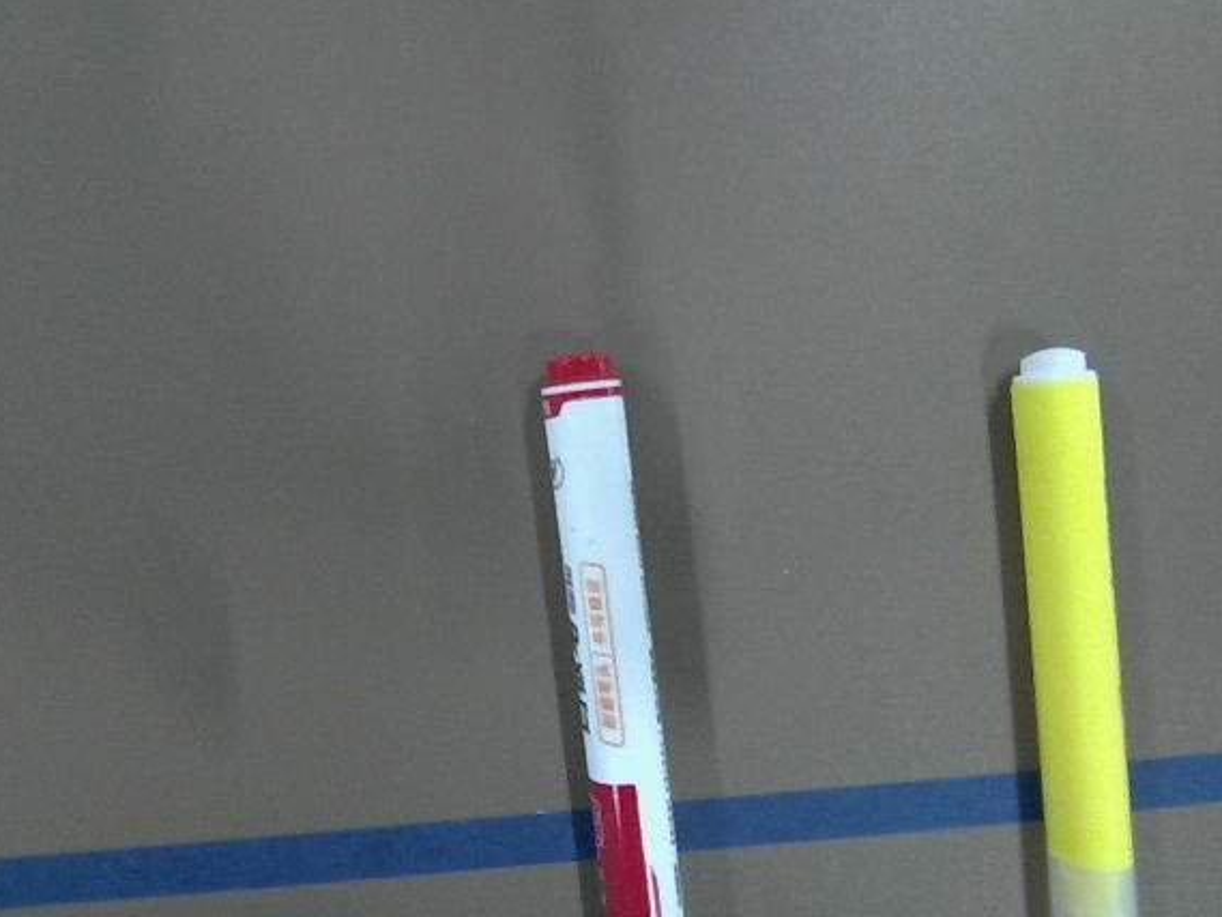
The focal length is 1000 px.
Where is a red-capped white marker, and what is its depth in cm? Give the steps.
Position in the image: (583, 396)
Edges: (577, 641), (649, 632)
Size in the image = sqrt((649 - 577)**2 + (641 - 632)**2) = 73 px
Real size ~ 1.4 cm
Distance from the camera = focal length * real size / size in the image = 1000 * 1.4 / 73 = 19.2 cm
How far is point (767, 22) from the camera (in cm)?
20.1
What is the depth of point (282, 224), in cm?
19.9
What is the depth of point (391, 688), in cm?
19.8
